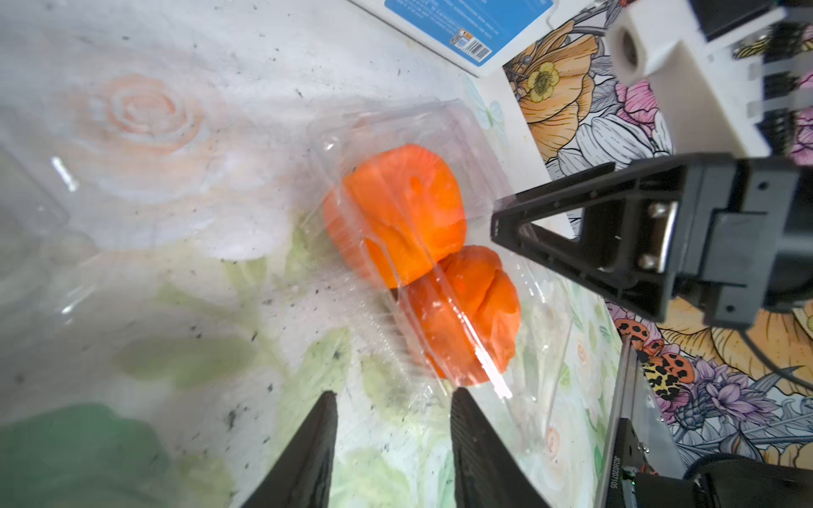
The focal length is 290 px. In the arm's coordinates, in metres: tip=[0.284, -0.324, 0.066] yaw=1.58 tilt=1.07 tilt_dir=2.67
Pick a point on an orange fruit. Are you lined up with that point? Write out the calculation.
Orange fruit: pixel (402, 191)
Where the gripper would land if it went straight down: (317, 399)
Gap right in the image ≈ 0.006 m
Gap up in the image ≈ 0.084 m
Image right, in the arm's axes = (cos(yaw), sin(yaw)) = (cos(1.58), sin(1.58)) = (-0.009, 1.000)
Image up, in the arm's axes = (-sin(yaw), cos(yaw)) = (-1.000, -0.009)
Move = gap right × image right + gap up × image up = 0.006 × (-0.009, 1.000) + 0.084 × (-1.000, -0.009) = (-0.084, 0.005) m
Target = tip + move = (0.284, -0.324) + (-0.084, 0.005) = (0.200, -0.319) m
Length of the move = √((-0.084)² + 0.005²) = 0.084 m
Lined up (within 0.02 m)? 0.084 ≥ 0.02, so no
